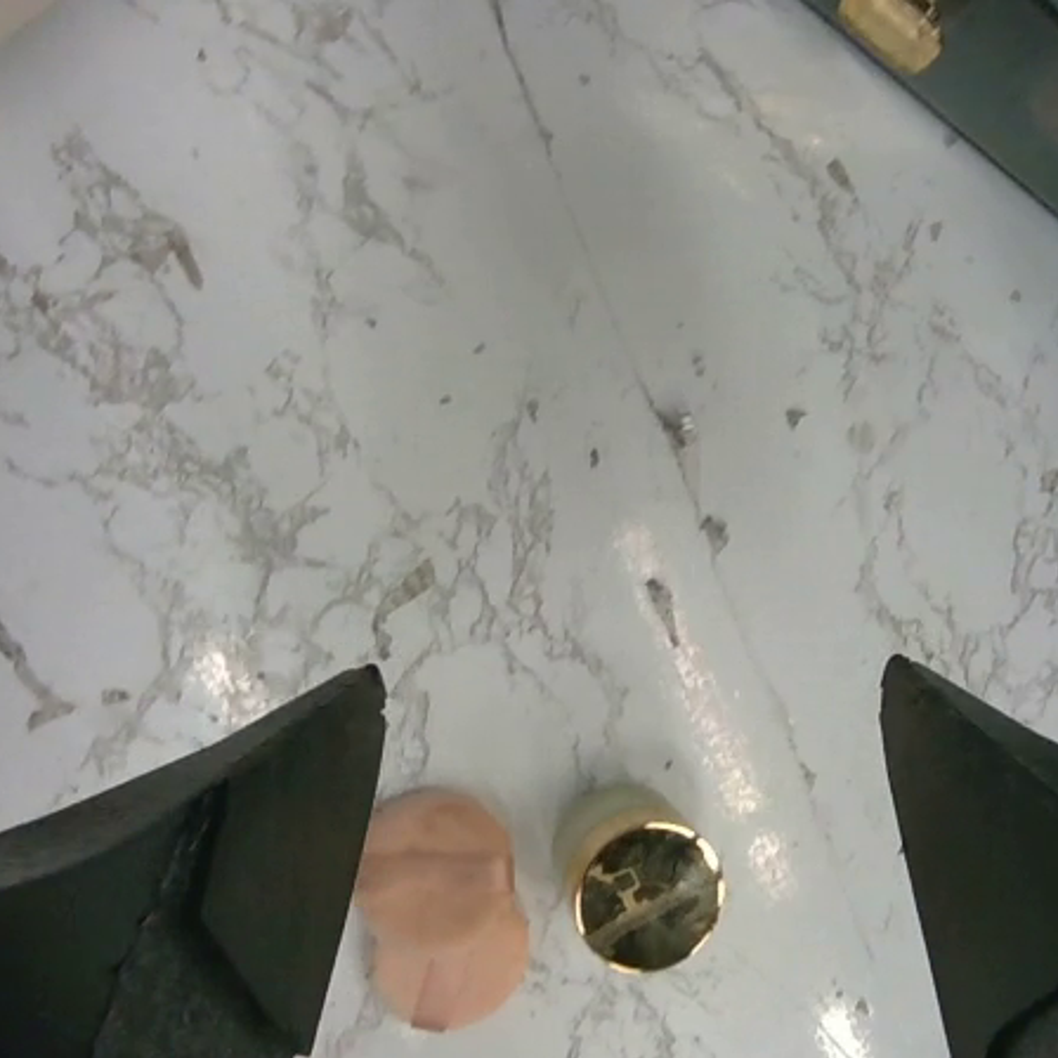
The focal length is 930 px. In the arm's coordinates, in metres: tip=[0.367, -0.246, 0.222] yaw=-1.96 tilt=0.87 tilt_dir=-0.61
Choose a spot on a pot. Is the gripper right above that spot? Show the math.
Pot: pixel (643, 879)
Spot straight below the gripper: (501, 601)
Error right in the image: about 0.044 m
Error up in the image: about -0.097 m
Image right, in the arm's axes = (cos(yaw), sin(yaw)) = (cos(-1.96), sin(-1.96)) = (-0.379, -0.925)
Image up, in the arm's axes = (-sin(yaw), cos(yaw)) = (0.925, -0.379)
Move = error right * image right + error up * image up = 0.044 * (-0.379, -0.925) + (-0.097) * (0.925, -0.379) = (-0.106, -0.004) m
Goal = tip + move = (0.367, -0.246) + (-0.106, -0.004) = (0.261, -0.250) m
Distance to move = sqrt((-0.106)^2 + (-0.004)^2) = 0.106 m
Lined up (within 0.02 m)? 0.106 >= 0.02, so no
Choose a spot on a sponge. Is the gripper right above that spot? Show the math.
Sponge: pixel (442, 905)
Spot straight below the gripper: (501, 601)
Error right in the image: about -0.024 m
Error up in the image: about -0.107 m
Image right, in the arm's axes = (cos(yaw), sin(yaw)) = (cos(-1.96), sin(-1.96)) = (-0.379, -0.925)
Image up, in the arm's axes = (-sin(yaw), cos(yaw)) = (0.925, -0.379)
Move = error right * image right + error up * image up = -0.024 * (-0.379, -0.925) + (-0.107) * (0.925, -0.379) = (-0.090, 0.063) m
Goal = tip + move = (0.367, -0.246) + (-0.090, 0.063) = (0.277, -0.183) m
Distance to move = sqrt((-0.090)^2 + 0.063^2) = 0.110 m
Lined up (within 0.02 m)? 0.110 >= 0.02, so no
